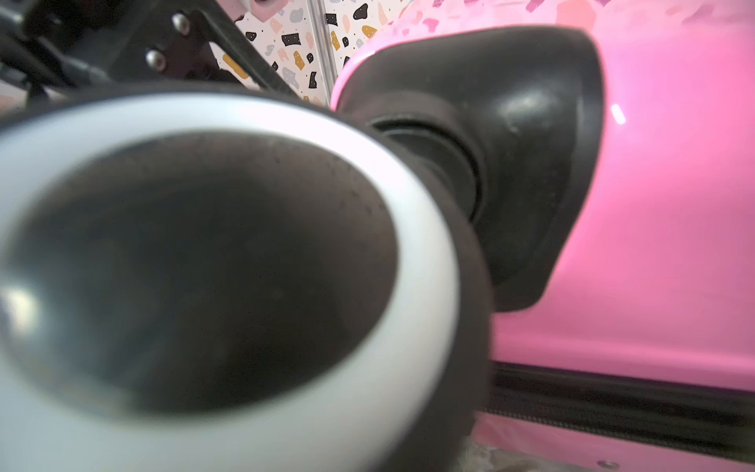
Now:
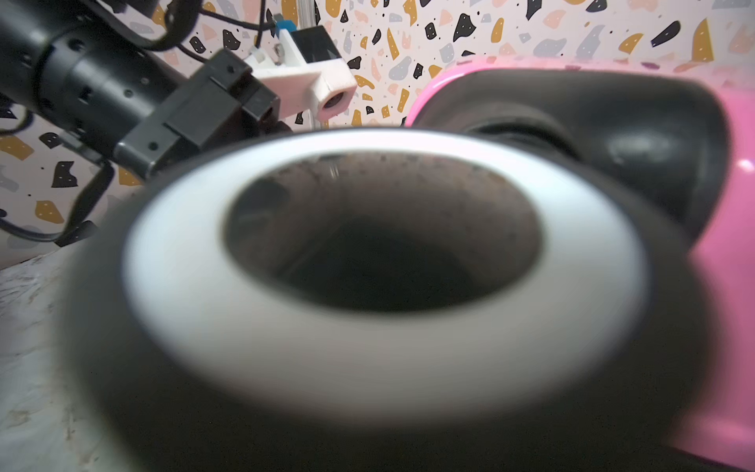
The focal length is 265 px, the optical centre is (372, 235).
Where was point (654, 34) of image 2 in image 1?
out of view
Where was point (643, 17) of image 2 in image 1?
out of view
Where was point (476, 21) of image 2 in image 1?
out of view
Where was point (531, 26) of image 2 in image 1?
out of view
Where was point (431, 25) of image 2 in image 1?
out of view
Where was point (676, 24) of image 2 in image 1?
out of view
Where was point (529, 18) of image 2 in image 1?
out of view
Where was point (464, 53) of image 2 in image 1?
out of view
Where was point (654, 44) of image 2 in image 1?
out of view
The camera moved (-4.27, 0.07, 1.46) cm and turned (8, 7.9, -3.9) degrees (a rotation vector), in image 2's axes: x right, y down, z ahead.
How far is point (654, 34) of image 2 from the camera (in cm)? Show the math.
In image 1: out of view, so can't triangulate
Depth by eye ≈ 38.1 cm
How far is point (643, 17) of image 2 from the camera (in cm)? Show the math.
In image 1: out of view, so can't triangulate
Depth by eye ≈ 38.1 cm
